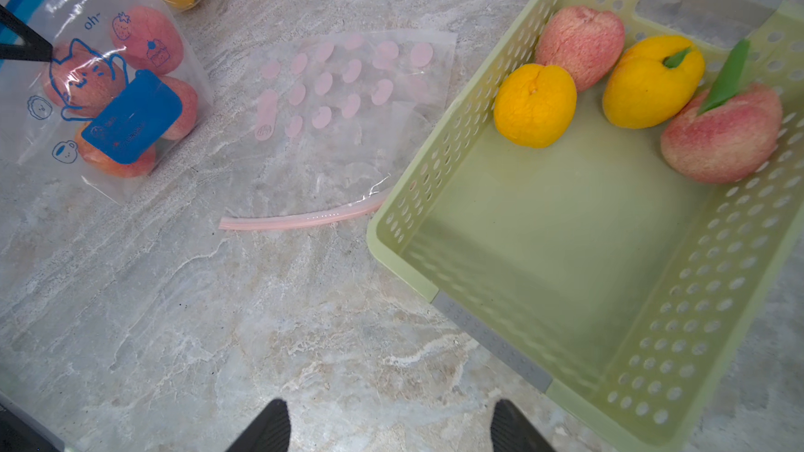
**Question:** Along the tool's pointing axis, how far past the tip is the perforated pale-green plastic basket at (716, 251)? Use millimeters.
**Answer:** I'd say 135 millimeters.

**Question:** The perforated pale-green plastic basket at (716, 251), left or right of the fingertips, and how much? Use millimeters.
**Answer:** That's 232 millimeters right.

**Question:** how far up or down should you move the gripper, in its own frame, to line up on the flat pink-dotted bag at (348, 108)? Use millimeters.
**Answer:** You'd move 57 millimeters up.

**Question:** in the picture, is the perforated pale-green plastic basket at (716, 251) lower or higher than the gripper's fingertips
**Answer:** The perforated pale-green plastic basket at (716, 251) is higher in the picture.

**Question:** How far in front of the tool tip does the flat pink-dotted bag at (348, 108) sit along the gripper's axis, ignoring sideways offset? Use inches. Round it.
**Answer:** Around 12 inches forward.

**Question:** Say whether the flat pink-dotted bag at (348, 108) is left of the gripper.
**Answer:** Yep.

